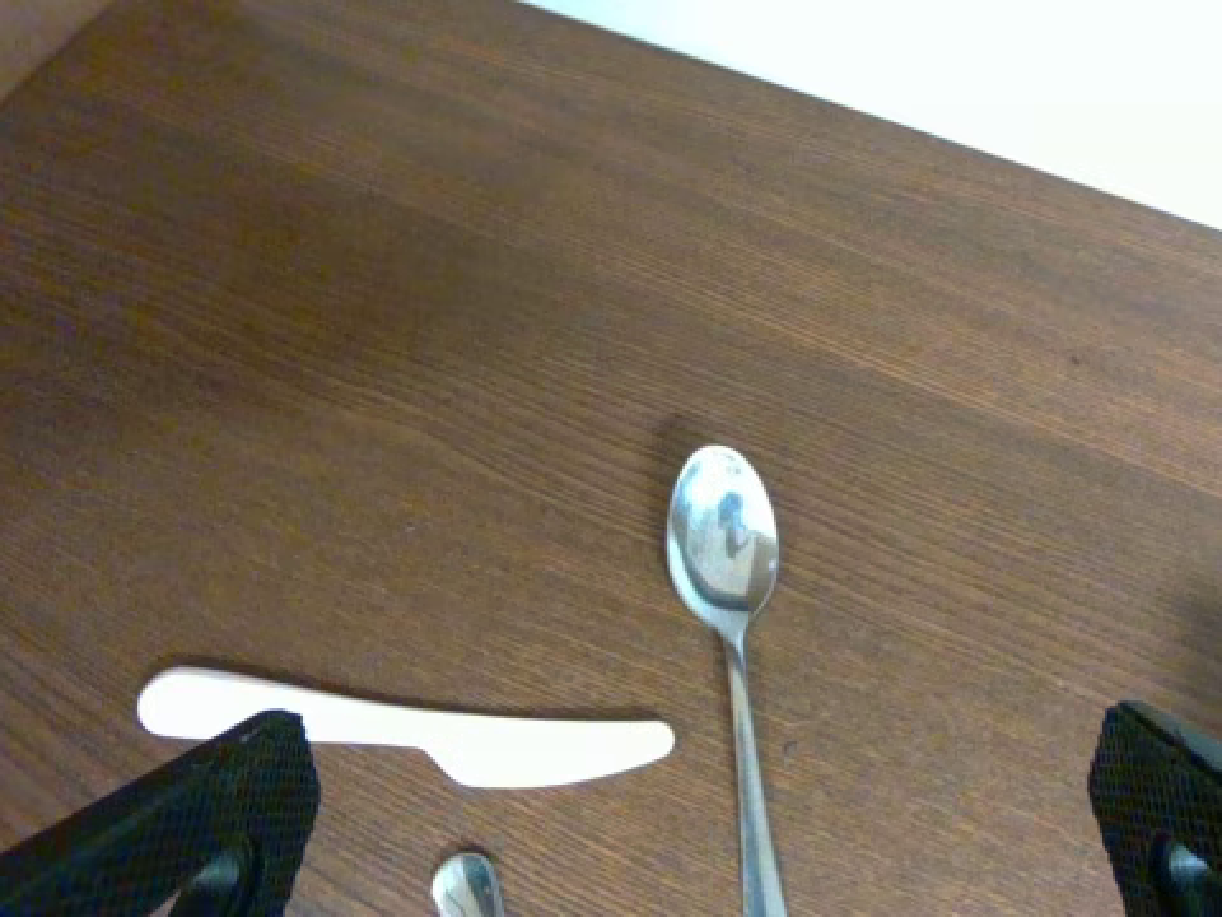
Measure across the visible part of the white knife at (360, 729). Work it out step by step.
Real size ≈ 17.2 cm
Edges: (138, 704), (648, 763)
Size in pixels = √((648 − 138)² + (763 − 704)²) = 513 px
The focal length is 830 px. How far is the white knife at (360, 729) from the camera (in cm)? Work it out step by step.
Distance from the camera = focal length × real size ÷ size in pixels = 830 × 17.2 ÷ 513 = 27.8 cm
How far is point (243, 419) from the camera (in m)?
0.33
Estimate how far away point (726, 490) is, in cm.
29.8
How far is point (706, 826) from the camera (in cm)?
27.1
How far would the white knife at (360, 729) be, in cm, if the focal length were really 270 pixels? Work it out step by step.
Distance from the camera = focal length × real size ÷ size in pixels = 270 × 17.2 ÷ 513 = 9.1 cm
